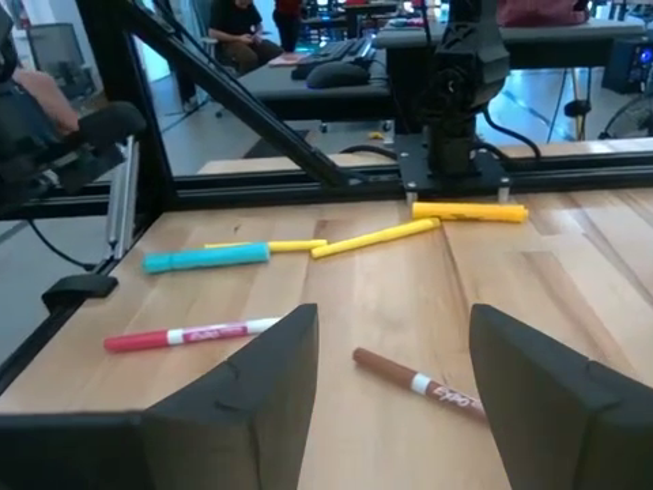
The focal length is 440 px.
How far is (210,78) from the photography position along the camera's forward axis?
0.478 metres

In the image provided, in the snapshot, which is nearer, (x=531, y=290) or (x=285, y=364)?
(x=285, y=364)

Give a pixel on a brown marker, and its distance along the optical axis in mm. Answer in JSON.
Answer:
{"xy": [418, 384], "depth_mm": 275}

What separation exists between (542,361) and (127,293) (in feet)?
1.317

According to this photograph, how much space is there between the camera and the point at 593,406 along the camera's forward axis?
0.193 ft

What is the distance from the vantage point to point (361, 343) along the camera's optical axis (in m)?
0.320

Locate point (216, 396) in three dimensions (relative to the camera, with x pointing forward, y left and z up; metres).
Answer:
(0.062, 0.015, -0.021)

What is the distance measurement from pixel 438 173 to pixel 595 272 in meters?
0.212

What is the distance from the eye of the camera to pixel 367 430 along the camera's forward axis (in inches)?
10.06

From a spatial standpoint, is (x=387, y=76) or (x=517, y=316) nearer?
(x=517, y=316)

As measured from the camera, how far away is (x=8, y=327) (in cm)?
176.0

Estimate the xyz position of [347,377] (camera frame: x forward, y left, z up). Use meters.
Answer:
(0.293, -0.015, -0.088)

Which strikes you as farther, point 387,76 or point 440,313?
point 387,76

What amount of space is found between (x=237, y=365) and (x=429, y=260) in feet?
1.157

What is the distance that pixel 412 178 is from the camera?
51.2 centimetres

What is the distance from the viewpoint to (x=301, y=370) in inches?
3.17

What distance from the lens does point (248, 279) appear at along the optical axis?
16.04 inches

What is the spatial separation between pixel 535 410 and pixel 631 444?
0.073 ft
